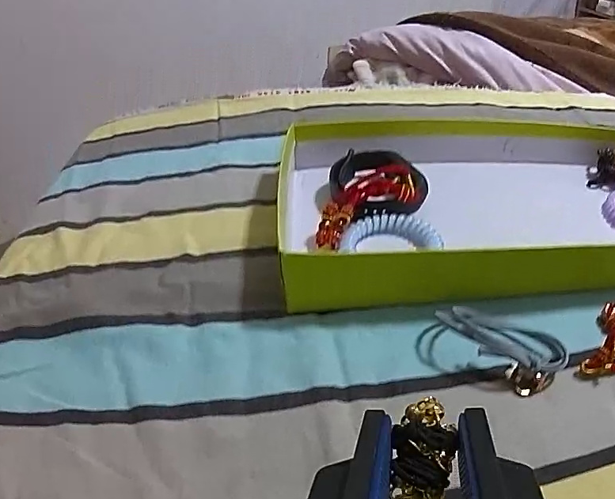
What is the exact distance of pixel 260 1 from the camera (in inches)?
48.93

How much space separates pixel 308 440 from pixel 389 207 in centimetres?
14.5

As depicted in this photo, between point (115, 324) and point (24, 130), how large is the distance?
109.8cm

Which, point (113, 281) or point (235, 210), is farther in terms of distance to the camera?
point (235, 210)

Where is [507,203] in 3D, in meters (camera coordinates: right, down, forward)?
(0.128, -0.031, 0.295)

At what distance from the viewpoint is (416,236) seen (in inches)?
10.20

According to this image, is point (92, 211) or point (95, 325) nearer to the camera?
point (95, 325)

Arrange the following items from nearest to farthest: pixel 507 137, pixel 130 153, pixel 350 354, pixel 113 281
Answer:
pixel 350 354
pixel 113 281
pixel 507 137
pixel 130 153

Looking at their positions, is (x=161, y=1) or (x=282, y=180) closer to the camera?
(x=282, y=180)

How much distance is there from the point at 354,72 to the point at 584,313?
0.633 metres

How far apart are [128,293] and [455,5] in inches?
69.85

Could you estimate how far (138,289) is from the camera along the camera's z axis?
0.251 m

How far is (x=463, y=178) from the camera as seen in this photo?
321 mm

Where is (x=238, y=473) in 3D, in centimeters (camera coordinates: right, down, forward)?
(-2.9, 8.0, 16.5)

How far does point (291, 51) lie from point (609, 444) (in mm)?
1408

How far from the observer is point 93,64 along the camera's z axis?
1.086 m

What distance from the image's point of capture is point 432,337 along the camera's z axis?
210 mm

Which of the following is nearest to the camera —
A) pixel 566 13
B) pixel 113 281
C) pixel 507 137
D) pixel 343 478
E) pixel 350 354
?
pixel 343 478

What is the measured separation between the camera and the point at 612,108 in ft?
1.458

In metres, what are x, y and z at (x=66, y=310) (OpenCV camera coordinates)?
(-0.133, 0.029, 0.241)

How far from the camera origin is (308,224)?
28.4 cm

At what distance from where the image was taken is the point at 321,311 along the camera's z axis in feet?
0.748

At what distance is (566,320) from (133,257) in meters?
0.239
